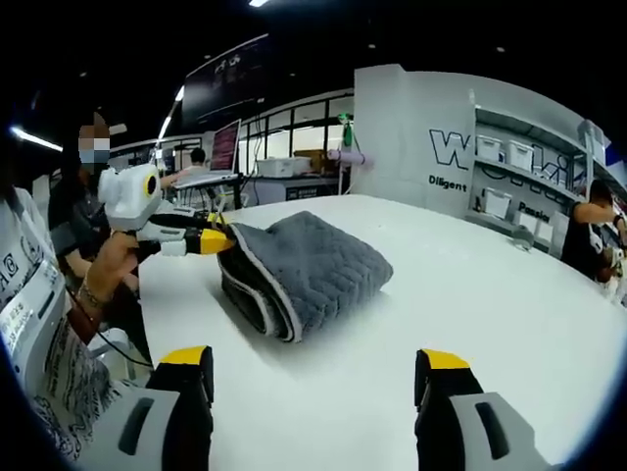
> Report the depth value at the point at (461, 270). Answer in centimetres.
I'd say 35.9 cm.
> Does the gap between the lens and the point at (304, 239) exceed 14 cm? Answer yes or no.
Yes
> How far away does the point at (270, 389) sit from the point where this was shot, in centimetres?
Maybe 15.0 cm.
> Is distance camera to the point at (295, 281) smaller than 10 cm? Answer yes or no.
No
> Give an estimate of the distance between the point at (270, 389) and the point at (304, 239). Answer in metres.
Roughly 0.185 m.
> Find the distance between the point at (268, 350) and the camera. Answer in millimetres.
Approximately 190 mm.
